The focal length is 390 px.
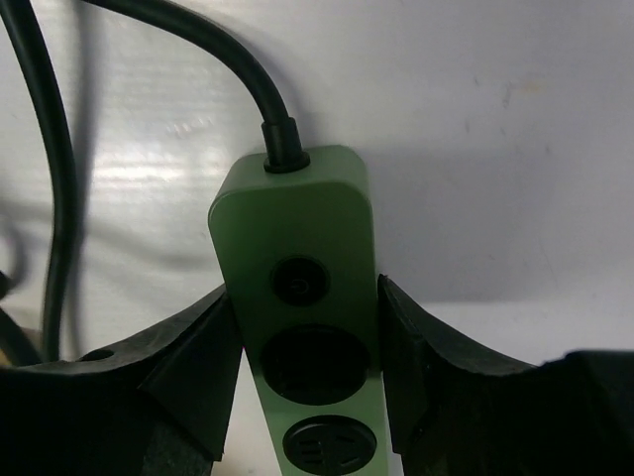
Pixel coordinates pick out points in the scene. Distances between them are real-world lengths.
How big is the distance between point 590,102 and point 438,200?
0.05 meters

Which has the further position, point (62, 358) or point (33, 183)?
point (62, 358)

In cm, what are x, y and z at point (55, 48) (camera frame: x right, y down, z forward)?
(-7.6, -5.3, 10.9)

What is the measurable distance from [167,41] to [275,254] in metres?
0.07

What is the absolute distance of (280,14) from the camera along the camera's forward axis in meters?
0.10

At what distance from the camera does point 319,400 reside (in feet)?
0.43

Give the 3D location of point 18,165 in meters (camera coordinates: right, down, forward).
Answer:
(-0.101, -0.023, 0.126)

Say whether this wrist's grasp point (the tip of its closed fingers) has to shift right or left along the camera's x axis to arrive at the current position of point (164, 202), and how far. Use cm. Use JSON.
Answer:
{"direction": "left", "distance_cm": 4.9}

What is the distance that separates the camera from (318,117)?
0.12 metres

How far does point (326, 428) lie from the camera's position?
141mm

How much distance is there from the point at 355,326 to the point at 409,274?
3.5 cm

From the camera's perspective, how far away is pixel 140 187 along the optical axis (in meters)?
0.13

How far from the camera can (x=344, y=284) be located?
0.378 feet

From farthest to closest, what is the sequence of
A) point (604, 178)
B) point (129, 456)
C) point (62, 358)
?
point (62, 358) > point (604, 178) > point (129, 456)

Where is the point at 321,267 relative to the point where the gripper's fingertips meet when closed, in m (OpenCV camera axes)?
(0.004, -0.009, -0.037)

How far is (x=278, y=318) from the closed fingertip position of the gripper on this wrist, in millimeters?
30

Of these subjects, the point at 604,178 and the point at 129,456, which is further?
the point at 604,178

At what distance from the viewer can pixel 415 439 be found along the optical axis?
0.08 m

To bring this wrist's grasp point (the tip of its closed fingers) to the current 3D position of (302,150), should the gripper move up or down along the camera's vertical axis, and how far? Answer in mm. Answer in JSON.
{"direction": "up", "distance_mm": 43}

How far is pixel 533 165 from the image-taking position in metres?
0.13

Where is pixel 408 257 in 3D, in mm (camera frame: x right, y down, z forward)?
(31, 8, 143)

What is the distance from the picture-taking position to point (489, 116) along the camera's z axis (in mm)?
118

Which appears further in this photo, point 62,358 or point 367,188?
point 62,358

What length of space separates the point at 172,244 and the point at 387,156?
8.2 cm

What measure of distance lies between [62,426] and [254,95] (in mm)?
86

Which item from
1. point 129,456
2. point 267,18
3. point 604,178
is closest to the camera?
point 129,456

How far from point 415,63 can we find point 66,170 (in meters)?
0.11
